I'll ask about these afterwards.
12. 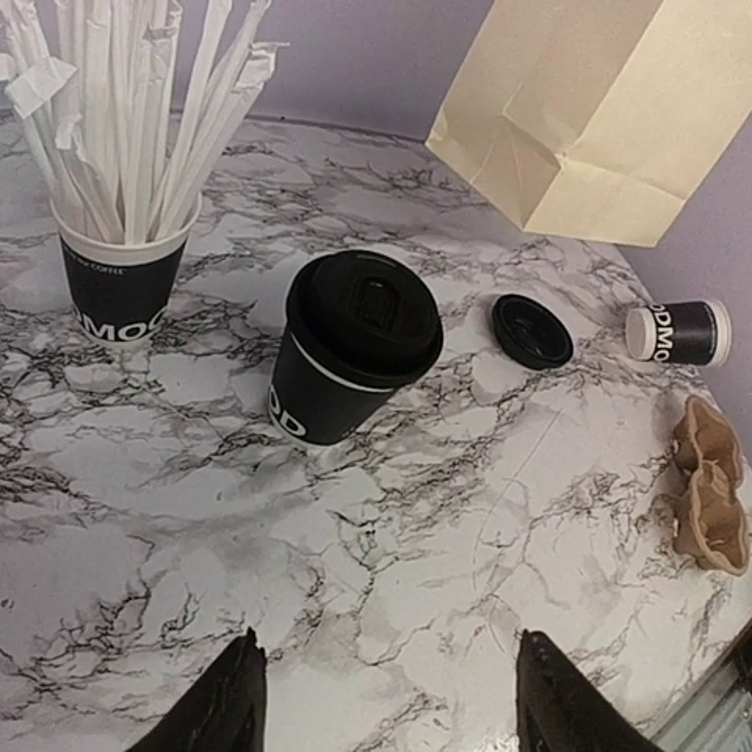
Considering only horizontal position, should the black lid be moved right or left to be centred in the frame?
left
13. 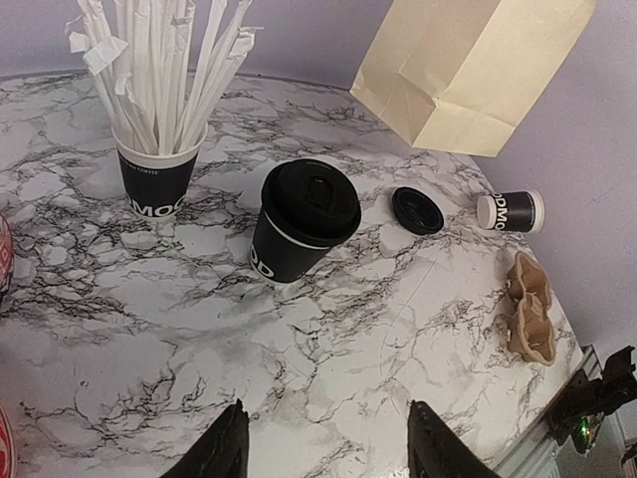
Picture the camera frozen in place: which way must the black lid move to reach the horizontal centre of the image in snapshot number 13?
left
